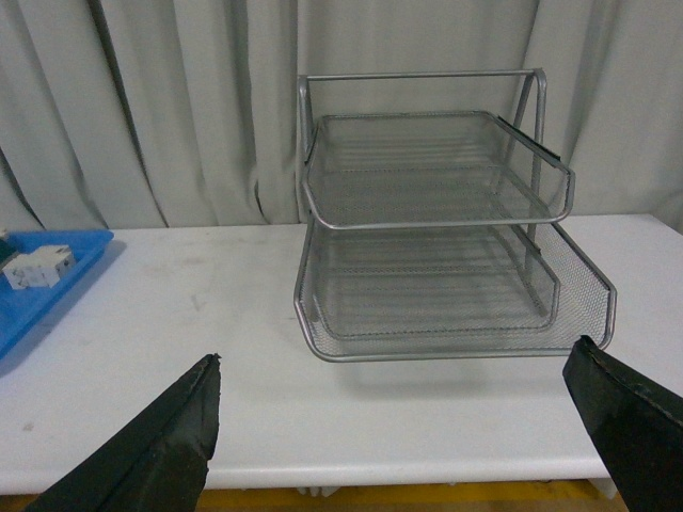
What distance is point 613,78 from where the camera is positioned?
576 millimetres

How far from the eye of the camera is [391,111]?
2.176ft

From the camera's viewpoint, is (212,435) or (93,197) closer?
(212,435)

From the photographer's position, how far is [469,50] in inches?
23.87

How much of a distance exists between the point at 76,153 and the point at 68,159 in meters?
0.02

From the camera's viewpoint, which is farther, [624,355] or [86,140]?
[86,140]

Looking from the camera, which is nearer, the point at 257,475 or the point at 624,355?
the point at 257,475

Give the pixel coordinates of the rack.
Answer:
(438, 236)

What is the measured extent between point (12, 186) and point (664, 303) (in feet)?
3.29

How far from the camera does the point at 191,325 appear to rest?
53.7 cm

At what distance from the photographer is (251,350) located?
496mm

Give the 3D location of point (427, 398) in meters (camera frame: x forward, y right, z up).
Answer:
(0.429, 0.086, -0.139)

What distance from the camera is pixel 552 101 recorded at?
644 mm

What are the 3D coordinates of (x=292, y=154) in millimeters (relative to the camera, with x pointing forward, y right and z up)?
(663, -76, 167)

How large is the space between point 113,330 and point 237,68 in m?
0.40

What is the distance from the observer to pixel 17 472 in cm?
37.2

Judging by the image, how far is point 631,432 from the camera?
0.258ft

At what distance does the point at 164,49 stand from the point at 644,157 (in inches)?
29.41
